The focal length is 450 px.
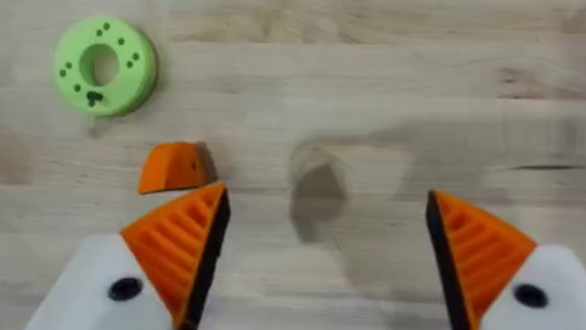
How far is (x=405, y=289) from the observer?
0.385 m

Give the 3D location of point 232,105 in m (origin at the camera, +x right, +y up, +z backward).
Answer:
(-0.054, 0.054, -0.407)

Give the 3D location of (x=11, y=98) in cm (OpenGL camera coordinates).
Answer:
(-26.6, 6.3, -43.5)

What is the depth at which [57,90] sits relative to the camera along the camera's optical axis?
1.407ft

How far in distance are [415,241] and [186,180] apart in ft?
0.660

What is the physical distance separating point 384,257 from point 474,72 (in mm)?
179

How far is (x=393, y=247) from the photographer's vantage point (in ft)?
1.269

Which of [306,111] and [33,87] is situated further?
[33,87]

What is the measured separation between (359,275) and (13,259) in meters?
0.327

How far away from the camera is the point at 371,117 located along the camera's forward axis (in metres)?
0.390

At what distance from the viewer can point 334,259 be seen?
1.291 ft

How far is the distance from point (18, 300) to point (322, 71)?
359 millimetres

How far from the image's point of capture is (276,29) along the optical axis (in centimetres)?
40.2

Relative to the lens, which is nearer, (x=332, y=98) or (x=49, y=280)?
(x=332, y=98)

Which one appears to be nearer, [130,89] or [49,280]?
[130,89]

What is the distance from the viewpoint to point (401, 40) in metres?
0.386

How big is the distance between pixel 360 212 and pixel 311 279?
2.93 inches

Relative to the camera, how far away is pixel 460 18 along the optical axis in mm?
380

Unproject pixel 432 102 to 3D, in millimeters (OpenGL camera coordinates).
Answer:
(121, 54, -383)

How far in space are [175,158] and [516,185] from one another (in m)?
0.285

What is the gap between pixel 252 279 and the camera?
404 millimetres
